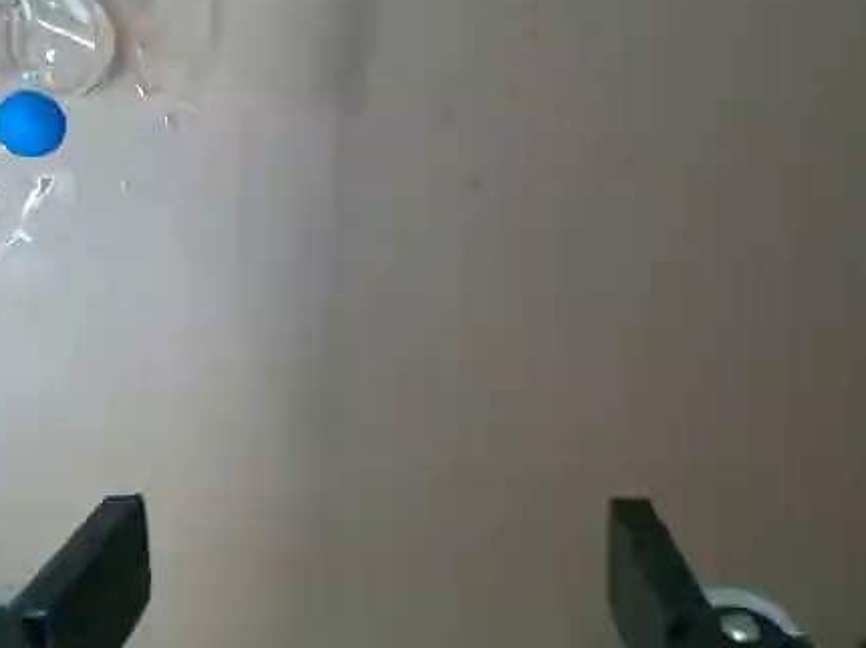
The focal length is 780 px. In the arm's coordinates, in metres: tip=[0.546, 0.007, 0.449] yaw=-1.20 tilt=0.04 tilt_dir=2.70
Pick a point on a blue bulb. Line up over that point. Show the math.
Blue bulb: pixel (29, 123)
Going straight down, the gripper lands at: (437, 219)
Gap right in the image ≈ -0.197 m
Gap up in the image ≈ 0.076 m
Image right, in the arm's axes = (cos(yaw), sin(yaw)) = (cos(-1.20), sin(-1.20)) = (0.362, -0.932)
Image up, in the arm's axes = (-sin(yaw), cos(yaw)) = (0.932, 0.362)
Move = gap right · image right + gap up · image up = -0.197 · (0.362, -0.932) + 0.076 · (0.932, 0.362) = (0.000, 0.211) m
New position = tip + move = (0.546, 0.007) + (0.000, 0.211) = (0.546, 0.218) m
Distance to move = √(0.000² + 0.211²) = 0.211 m
Lined up already (within 0.02 m)? 0.211 ≥ 0.02, so no
